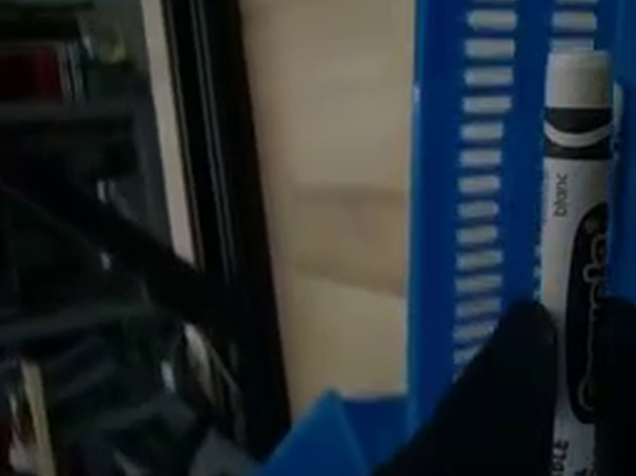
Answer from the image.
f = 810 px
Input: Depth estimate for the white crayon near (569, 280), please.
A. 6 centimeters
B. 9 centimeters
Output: B
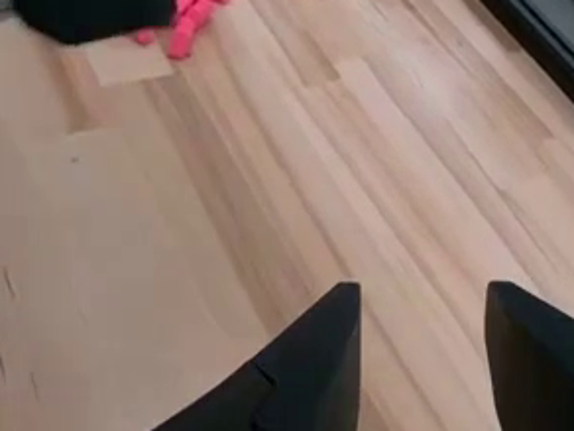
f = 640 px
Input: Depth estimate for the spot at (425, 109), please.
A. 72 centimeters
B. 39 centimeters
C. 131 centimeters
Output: B
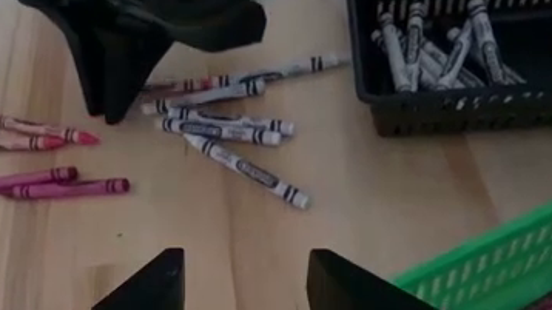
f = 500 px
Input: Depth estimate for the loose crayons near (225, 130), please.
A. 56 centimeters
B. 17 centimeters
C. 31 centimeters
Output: C
